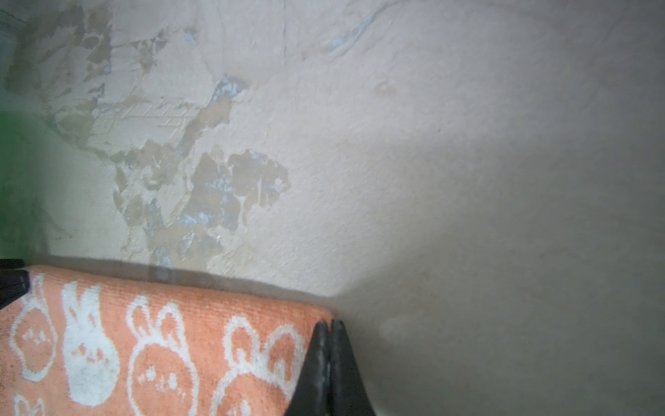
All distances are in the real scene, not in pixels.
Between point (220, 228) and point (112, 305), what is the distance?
0.269ft

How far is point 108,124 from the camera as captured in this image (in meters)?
0.162

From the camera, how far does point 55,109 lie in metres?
0.185

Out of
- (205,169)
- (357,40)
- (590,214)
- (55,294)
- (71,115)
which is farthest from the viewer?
(71,115)

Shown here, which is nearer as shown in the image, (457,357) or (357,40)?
(457,357)

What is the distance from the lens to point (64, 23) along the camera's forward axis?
19.0cm

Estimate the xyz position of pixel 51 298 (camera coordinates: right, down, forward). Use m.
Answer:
(-0.185, 0.058, 0.156)

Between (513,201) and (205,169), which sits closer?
(513,201)

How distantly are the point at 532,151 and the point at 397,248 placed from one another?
58 mm

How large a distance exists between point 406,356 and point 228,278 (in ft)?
0.293

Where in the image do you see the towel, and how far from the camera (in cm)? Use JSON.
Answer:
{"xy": [162, 342], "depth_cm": 12.4}

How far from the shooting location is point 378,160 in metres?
0.101

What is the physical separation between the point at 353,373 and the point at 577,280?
79 mm

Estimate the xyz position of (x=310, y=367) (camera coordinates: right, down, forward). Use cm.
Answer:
(-0.5, 4.5, 6.9)

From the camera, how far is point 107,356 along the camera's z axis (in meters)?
0.138

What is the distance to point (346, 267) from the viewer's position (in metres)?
0.102

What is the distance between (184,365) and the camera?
0.391 ft

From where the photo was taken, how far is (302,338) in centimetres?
10.1
